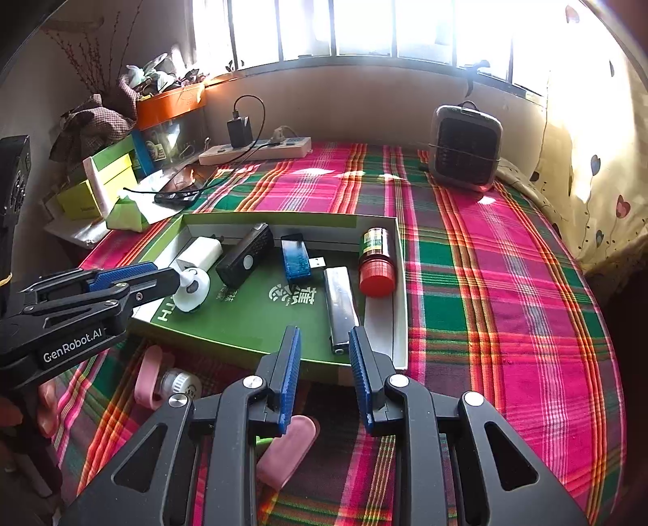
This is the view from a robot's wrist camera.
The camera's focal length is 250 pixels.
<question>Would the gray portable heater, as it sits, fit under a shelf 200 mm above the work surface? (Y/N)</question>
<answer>Y</answer>
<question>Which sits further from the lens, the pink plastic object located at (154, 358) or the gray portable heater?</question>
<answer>the gray portable heater</answer>
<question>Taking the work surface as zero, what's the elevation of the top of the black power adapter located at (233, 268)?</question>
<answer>29 mm</answer>
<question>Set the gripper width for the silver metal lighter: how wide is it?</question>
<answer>20 mm</answer>
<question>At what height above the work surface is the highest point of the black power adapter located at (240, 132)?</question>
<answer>91 mm</answer>
